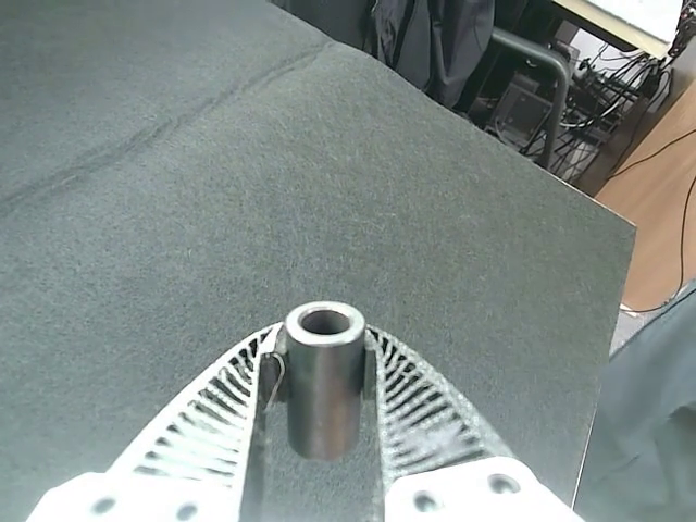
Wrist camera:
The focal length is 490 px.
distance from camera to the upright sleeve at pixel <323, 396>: 120 millimetres
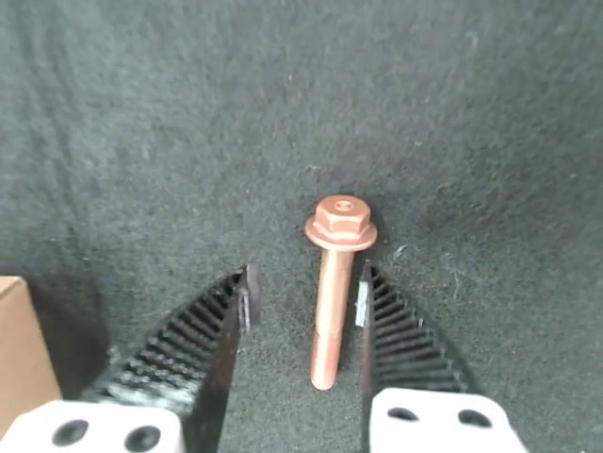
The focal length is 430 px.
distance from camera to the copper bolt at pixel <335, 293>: 125 millimetres
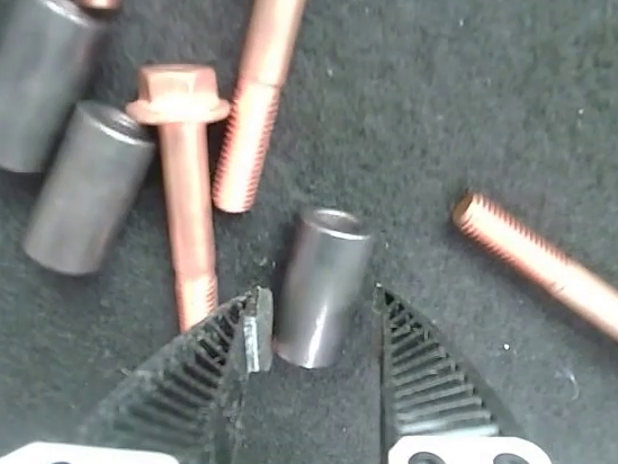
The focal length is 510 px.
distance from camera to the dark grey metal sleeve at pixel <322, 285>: 124 millimetres
